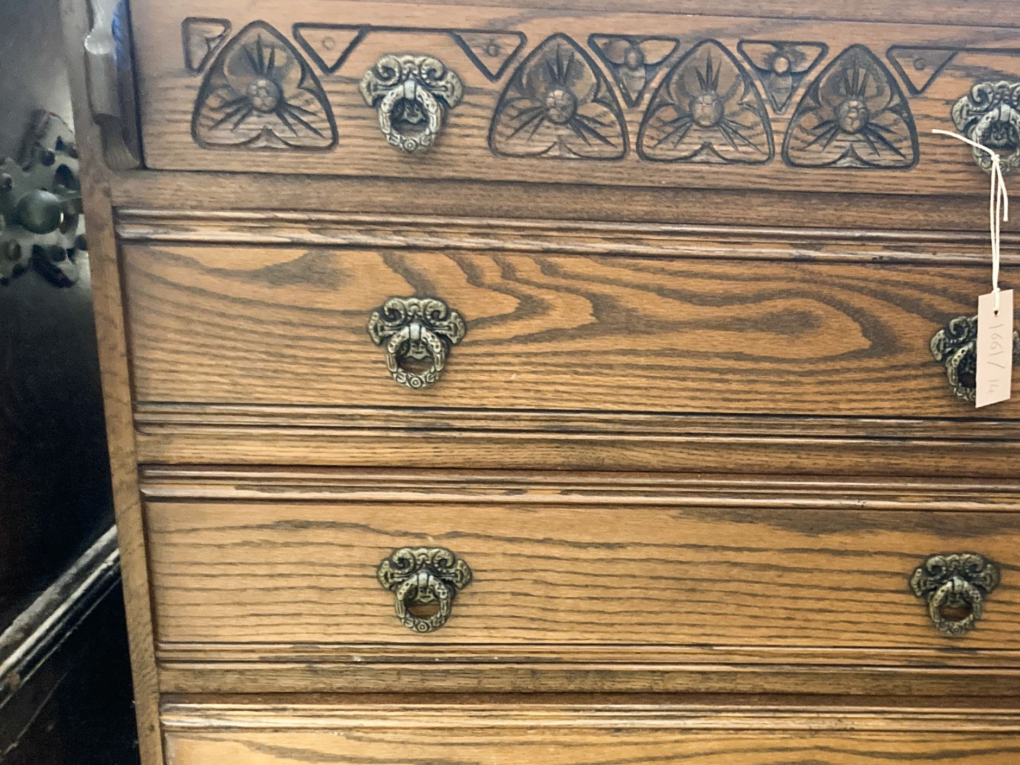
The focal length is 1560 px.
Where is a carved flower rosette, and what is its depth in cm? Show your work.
Position in the image: (559, 107)
Edges: (502, 93), (624, 125)
Size in pixels = sqrt((624 - 502)^2 + (125 - 93)^2) = 126 px
Physical size ≈ 7.1 cm
Depth = focal length * physical size / size in pixels = 1560 * 7.1 / 126 = 87.9 cm
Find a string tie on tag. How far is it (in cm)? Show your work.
Position in the image: (992, 198)
Edges: (968, 135), (997, 314)
Size in pixels = sqrt((997 - 968)^2 + (314 - 135)^2) = 181 px
Physical size ≈ 10.5 cm
Depth = focal length * physical size / size in pixels = 1560 * 10.5 / 181 = 90.5 cm
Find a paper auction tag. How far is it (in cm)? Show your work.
Position in the image: (994, 347)
Edges: (989, 405), (997, 291)
Size in pixels = sqrt((997 - 989)^2 + (405 - 291)^2) = 114 px
Physical size ≈ 6.7 cm
Depth = focal length * physical size / size in pixels = 1560 * 6.7 / 114 = 91.7 cm
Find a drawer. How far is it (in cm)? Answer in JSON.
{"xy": [684, 89], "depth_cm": 87.4}
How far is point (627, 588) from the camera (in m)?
0.960
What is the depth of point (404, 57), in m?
0.855
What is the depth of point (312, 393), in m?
0.909
